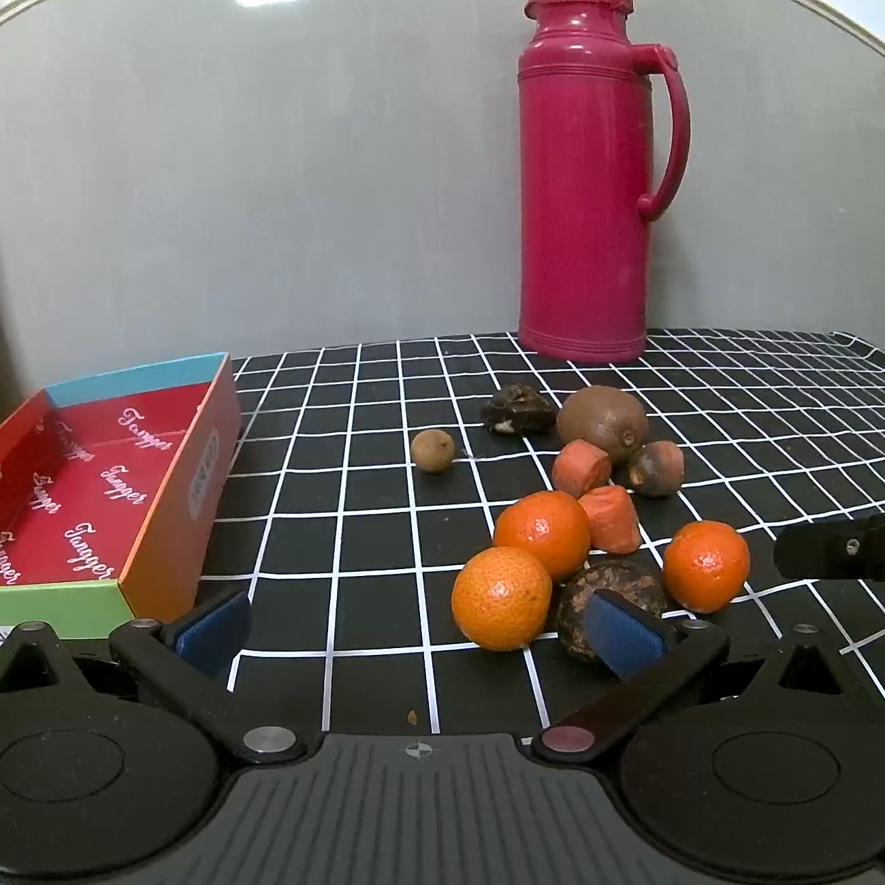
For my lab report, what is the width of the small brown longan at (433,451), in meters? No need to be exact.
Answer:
0.03
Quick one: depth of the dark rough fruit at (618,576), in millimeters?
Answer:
183
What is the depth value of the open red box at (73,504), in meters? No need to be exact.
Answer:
0.28
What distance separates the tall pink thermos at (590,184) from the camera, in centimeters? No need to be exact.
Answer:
37
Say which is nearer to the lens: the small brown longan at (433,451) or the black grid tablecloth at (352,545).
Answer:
black grid tablecloth
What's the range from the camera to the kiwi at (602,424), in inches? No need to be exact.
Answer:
11
